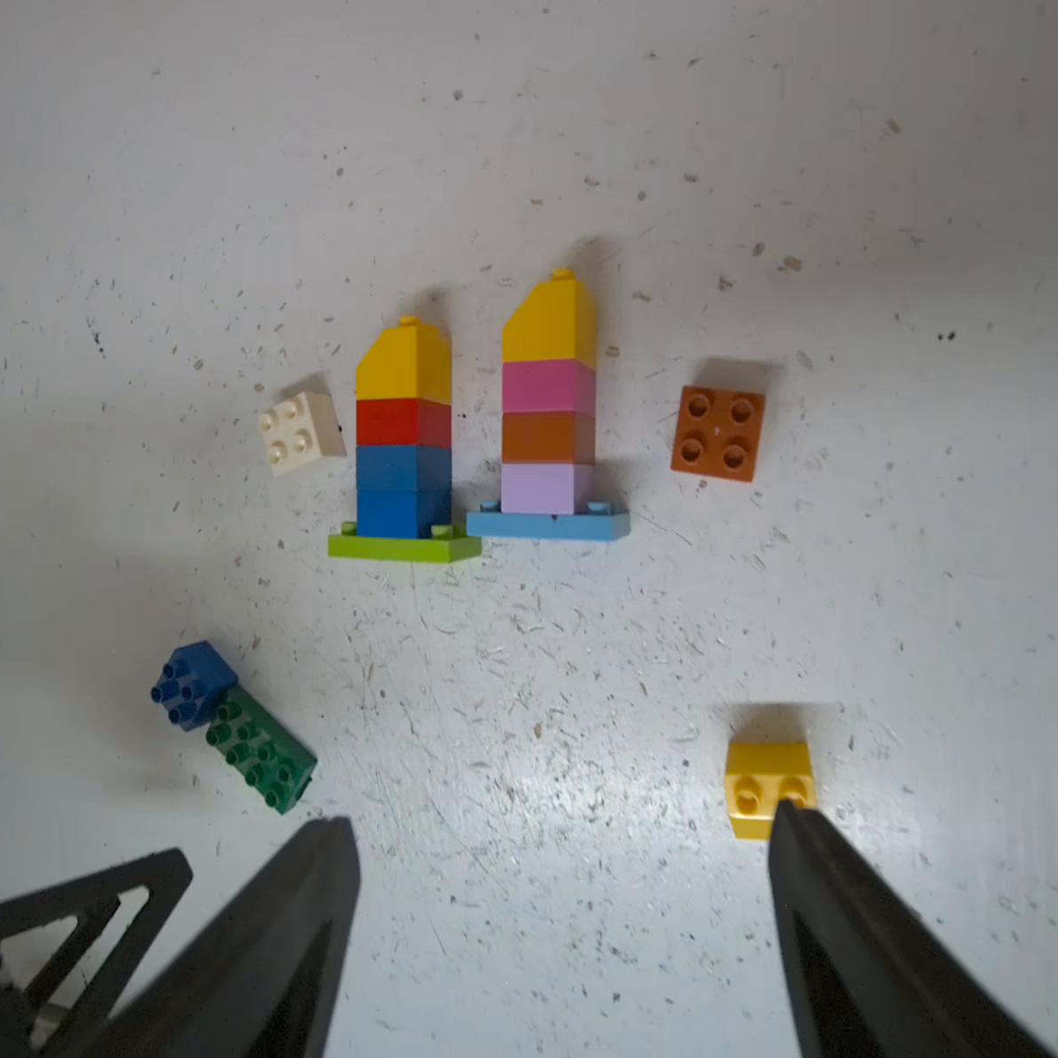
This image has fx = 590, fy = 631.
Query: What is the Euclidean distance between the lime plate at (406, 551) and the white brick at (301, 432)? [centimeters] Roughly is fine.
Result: 8 centimeters
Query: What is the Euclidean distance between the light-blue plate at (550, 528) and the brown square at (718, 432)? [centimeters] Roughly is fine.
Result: 7 centimeters
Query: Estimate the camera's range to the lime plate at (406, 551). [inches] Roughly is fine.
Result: 10 inches
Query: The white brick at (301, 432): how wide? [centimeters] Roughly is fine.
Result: 4 centimeters
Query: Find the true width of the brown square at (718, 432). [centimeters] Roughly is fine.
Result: 3 centimeters
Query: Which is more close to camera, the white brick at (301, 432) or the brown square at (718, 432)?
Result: The brown square
